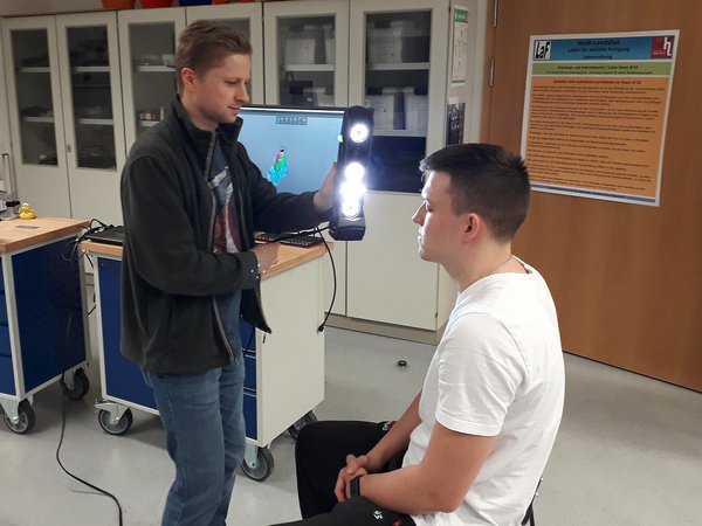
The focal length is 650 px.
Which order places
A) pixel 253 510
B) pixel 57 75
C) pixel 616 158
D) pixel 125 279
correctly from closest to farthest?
pixel 125 279 < pixel 253 510 < pixel 616 158 < pixel 57 75

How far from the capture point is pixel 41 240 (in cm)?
238

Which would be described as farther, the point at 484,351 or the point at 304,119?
the point at 304,119

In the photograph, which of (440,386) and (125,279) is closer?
(440,386)

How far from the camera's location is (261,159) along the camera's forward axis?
2.09 m

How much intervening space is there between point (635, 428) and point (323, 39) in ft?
7.87

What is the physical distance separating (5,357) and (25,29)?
2605 mm

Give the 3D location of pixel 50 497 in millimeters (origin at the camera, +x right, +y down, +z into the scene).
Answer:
(-964, 753, 2102)

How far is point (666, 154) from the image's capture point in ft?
9.22

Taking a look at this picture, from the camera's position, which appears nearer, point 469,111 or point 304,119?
point 304,119

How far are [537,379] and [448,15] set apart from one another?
2.32m

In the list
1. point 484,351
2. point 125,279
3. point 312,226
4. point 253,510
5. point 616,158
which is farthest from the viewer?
point 616,158

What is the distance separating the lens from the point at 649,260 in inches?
116

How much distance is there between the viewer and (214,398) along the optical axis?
1508 mm

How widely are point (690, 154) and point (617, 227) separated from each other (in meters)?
0.44

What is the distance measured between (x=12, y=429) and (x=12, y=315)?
483 mm

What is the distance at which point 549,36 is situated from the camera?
3.03m

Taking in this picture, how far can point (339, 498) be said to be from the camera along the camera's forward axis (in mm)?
1323

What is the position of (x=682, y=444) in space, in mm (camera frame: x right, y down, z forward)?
(1262, 692, 2490)

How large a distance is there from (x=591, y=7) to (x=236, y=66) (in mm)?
2116

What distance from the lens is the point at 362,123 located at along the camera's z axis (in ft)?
5.05

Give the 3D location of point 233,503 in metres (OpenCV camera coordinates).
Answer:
(-0.38, 0.77, 2.09)

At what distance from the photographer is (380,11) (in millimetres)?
3158
